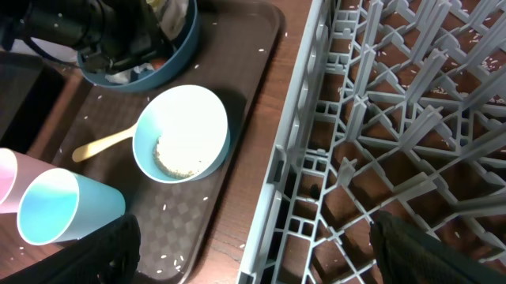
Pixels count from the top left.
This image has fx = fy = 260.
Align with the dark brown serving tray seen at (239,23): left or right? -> Left.
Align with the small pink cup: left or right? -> Left.
